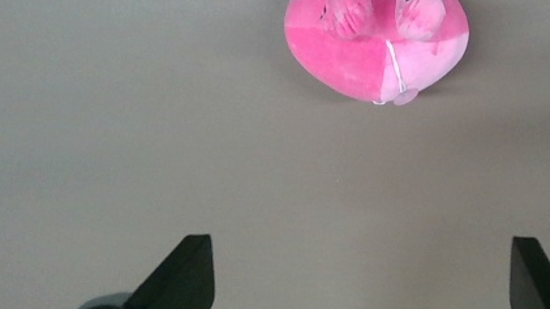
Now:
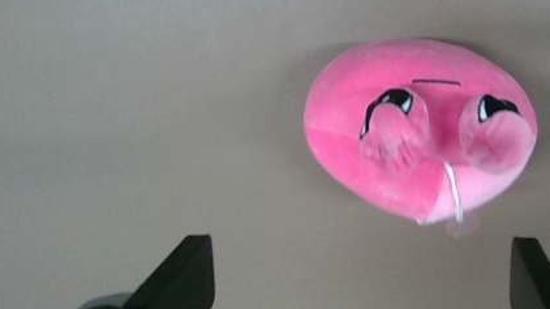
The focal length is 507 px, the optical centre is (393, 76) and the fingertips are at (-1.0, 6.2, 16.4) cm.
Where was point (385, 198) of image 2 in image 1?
[346, 80]
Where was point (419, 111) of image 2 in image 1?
out of view
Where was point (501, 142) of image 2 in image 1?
[420, 12]
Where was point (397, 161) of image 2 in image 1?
[343, 25]
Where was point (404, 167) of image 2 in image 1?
[351, 35]
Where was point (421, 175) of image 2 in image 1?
[370, 53]
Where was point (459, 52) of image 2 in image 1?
out of view
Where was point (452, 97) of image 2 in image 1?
out of view
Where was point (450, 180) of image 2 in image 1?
[391, 56]
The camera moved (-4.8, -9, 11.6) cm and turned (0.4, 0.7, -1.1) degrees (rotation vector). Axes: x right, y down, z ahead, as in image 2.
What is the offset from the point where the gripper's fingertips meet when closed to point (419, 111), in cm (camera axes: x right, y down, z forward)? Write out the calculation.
In image 1: out of view, so can't triangulate
Estimated depth ≈ 31.6 cm
Right of the camera = (x - centre x) · depth / focal length = (419 - 393) · 31.6 / 507 = 1.6 cm
Down from the camera = (y - centre y) · depth / focal length = (111 - 76) · 31.6 / 507 = 2.2 cm
Offset = (right, down, depth) - fingertips = (1.6, 2.2, 31.6) - (-1.0, 6.2, 16.4) = (2.6, -4.0, 15.2) cm
Between the fingers? no
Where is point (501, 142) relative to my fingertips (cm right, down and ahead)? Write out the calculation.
In image 1: (420, 12)
Lens distortion: small
With the camera's turn undone = (420, 12) rotated by (-0.4, -0.7, 1.1) degrees = (415, 16)
Disparity in y = 16 - 142 = -126 px
Pixels from centre = 16 - 76 = -60 px
Depth = (focal length · move down - pixels from centre · move ahead) / disparity = (507 · (-9) - (-60) · 11.6) / (-126) = (-4563 - (-696)) / (-126) = -3867 / (-126) = 30.7 cm
Right of the camera = (x - centre x) · depth / focal length = (501 - 393) · 30.7 / 507 = 6.5 cm
Down from the camera = (y - centre y) · depth / focal length = (142 - 76) · 30.7 / 507 = 4.0 cm
Offset = (right, down, depth) - fingertips = (6.5, 4.0, 30.7) - (-1.0, 6.2, 16.4) = (7.5, -2.2, 14.3) cm
Between the fingers? no
